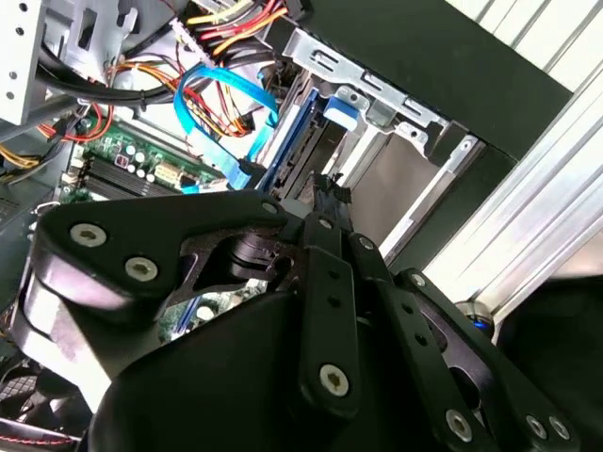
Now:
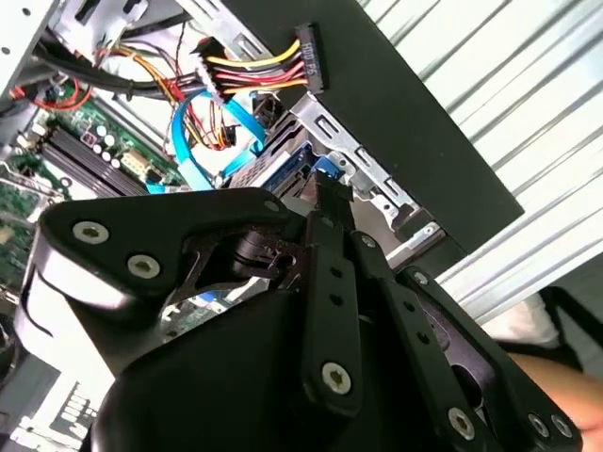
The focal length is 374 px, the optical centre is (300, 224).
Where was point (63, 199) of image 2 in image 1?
hidden
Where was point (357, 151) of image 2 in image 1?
[363, 77]
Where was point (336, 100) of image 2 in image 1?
[325, 25]
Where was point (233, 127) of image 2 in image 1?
[249, 113]
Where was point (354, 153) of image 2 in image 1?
[361, 81]
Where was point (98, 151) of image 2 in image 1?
[132, 170]
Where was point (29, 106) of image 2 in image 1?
[64, 145]
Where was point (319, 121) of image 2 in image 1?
[316, 56]
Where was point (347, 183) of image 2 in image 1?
[365, 121]
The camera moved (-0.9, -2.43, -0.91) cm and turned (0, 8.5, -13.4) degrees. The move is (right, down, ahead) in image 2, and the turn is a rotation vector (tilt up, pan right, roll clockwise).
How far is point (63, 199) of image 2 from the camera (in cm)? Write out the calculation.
In image 1: hidden, so can't triangulate
Estimated depth ≈ 34.4 cm
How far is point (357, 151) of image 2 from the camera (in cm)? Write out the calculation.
In image 1: (363, 77)
Lens distortion: small
With the camera's turn undone = (363, 77) rotated by (0, -8.5, 13.4) degrees = (339, 92)
Shift in y = 92 - 151 = -59 px
Pixels from centre = 92 - 224 = -132 px
Depth = (focal length · move down - pixels from centre · move ahead) / shift = (374 · (-2.43) - (-132) · (-0.91)) / (-59) = (-908.82 - 120.12) / (-59) = -1028.94 / (-59) = 17.4 cm
